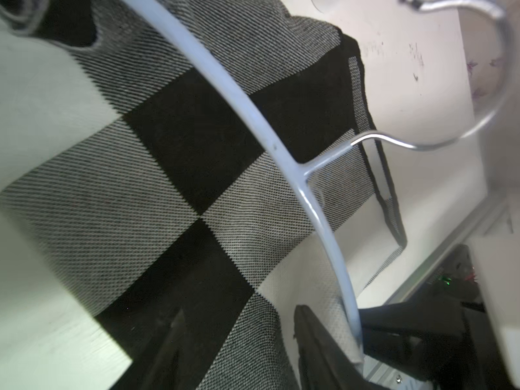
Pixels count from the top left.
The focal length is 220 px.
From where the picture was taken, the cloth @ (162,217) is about six inches away.
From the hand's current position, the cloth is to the left.
